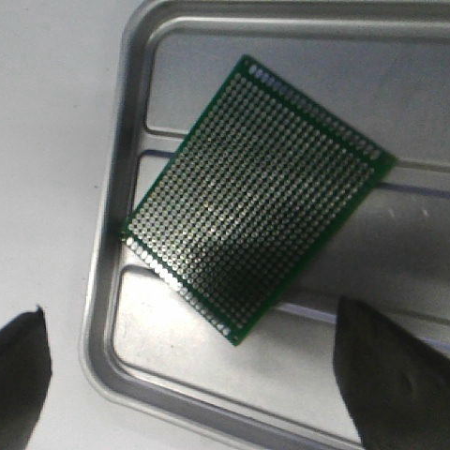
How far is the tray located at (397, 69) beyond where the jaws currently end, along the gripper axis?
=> 2in
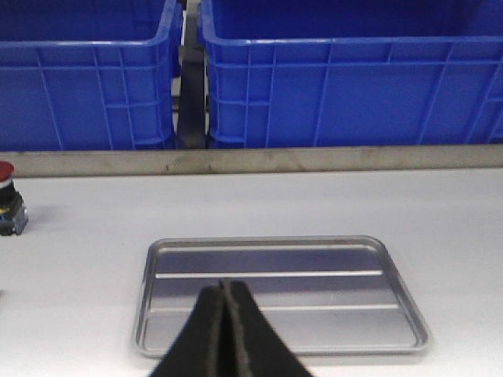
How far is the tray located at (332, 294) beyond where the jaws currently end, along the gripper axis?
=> 10in
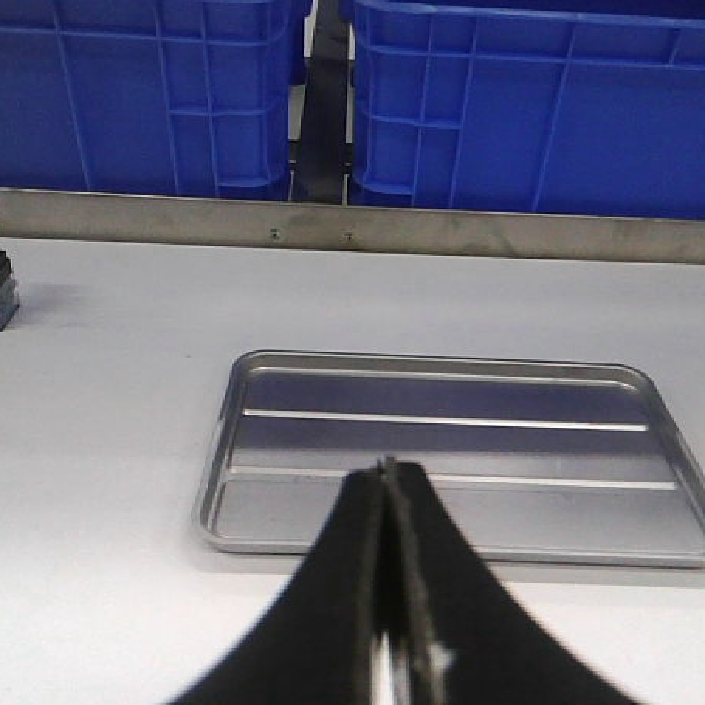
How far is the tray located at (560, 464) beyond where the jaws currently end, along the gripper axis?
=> 9in
